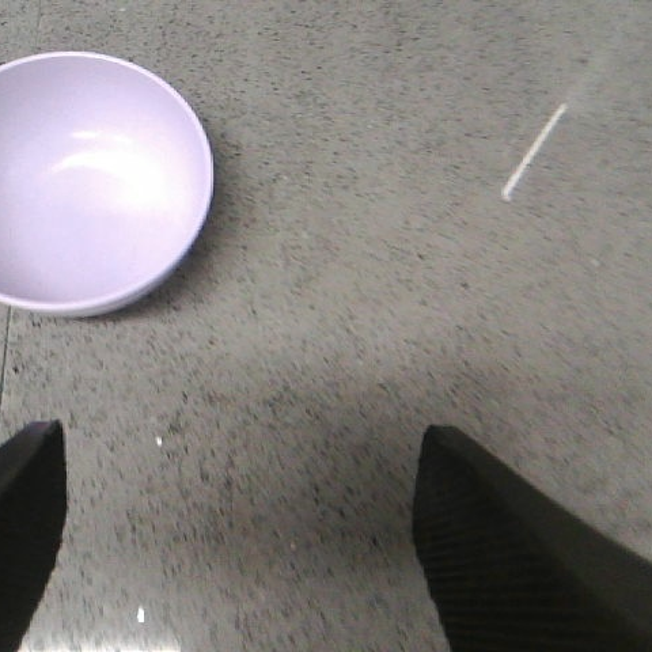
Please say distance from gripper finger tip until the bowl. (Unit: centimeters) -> 27.5cm
